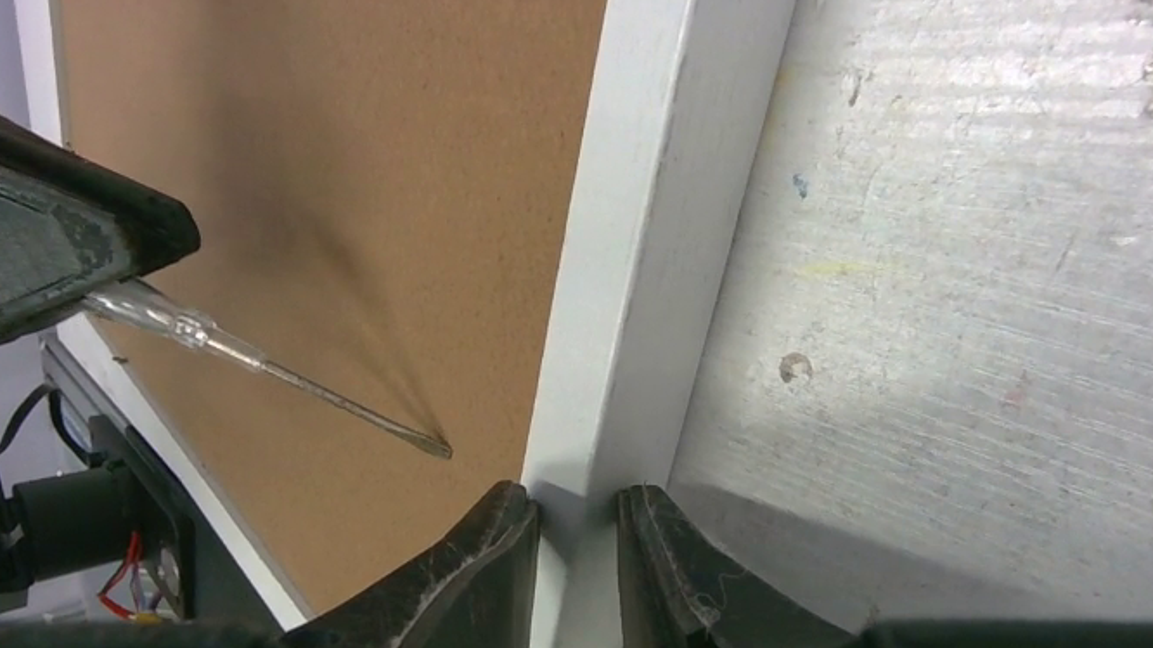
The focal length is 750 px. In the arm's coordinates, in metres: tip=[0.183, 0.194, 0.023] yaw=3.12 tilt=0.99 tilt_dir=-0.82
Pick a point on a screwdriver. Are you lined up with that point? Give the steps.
Screwdriver: pixel (125, 302)
Spot straight below the gripper: (576, 496)
Gap right in the picture ≈ -0.107 m
Gap up in the picture ≈ 0.034 m
Picture right, in the arm's axes = (cos(yaw), sin(yaw)) = (cos(3.12), sin(3.12)) = (-1.000, 0.022)
Picture up, in the arm's axes = (-sin(yaw), cos(yaw)) = (-0.022, -1.000)
Move = gap right × picture right + gap up × picture up = -0.107 × (-1.000, 0.022) + 0.034 × (-0.022, -1.000) = (0.106, -0.036) m
New position = tip + move = (0.183, 0.194) + (0.106, -0.036) = (0.289, 0.158) m
Distance to move = √(0.106² + (-0.036)²) = 0.112 m
Lined up (within 0.02 m)? 0.112 ≥ 0.02, so no
